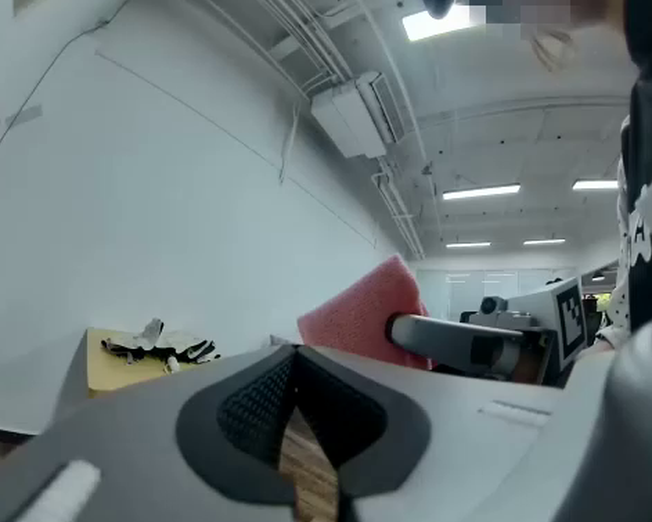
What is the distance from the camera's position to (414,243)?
4.608 meters

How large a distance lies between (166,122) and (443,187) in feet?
14.493

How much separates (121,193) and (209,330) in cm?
92.7

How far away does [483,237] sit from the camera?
4555mm

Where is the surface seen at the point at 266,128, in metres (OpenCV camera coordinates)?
(-0.479, -1.132, 1.513)

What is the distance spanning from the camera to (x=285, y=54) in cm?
134.3

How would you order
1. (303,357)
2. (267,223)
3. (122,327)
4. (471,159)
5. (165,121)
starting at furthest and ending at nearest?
(471,159), (267,223), (165,121), (122,327), (303,357)

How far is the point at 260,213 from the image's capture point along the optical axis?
1.492 m

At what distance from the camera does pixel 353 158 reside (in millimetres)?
3021

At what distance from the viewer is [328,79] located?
5.245 feet

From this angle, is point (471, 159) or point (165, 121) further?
point (471, 159)

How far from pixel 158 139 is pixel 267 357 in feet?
4.435

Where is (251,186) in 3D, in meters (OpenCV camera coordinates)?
(-0.544, -0.553, 1.406)

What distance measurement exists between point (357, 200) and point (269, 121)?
1831mm

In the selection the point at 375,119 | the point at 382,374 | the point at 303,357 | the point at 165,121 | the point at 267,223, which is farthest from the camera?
the point at 375,119

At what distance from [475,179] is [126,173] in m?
4.709

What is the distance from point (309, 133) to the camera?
2048mm

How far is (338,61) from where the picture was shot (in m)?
1.412

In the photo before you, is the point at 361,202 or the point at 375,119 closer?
the point at 375,119

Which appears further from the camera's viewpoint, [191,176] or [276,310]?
[276,310]

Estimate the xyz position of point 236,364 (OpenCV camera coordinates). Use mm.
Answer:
(-38, 47, 82)

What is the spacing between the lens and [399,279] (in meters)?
0.155

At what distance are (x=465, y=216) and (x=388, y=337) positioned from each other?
5.848 meters
